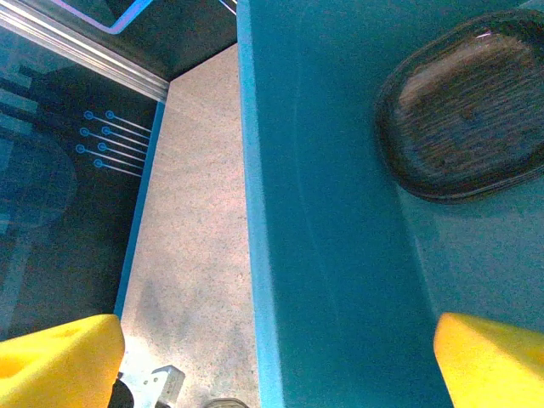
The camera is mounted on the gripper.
How far away does point (9, 228) sit from the point where this was shot? Reply in plain English.
Relative to the camera, point (9, 228) sits at a depth of 0.585 metres.

From the camera, how far is point (431, 43)? Reply in plain English.
In camera coordinates, point (431, 43) has a depth of 0.292 metres.

Say how much deeper point (511, 224) sits than point (296, 277). Reply in plain English.
The distance from the camera to point (511, 224) exceeds that to point (296, 277) by 0.075 metres.

Please give distance of point (181, 210) from point (505, 304). Reply in plain English.
The actual distance between point (181, 210) and point (505, 304) is close to 0.485 metres.

Between point (296, 277) and point (9, 228), how far is it? Reply in plain English.
The straight-line distance between point (9, 228) and point (296, 277) is 0.631 metres.

is point (260, 280) behind point (505, 304) depth-wise
Return a boolean.
false

I'm checking: point (181, 210) further than 1 metre from the camera? Return a boolean.
false

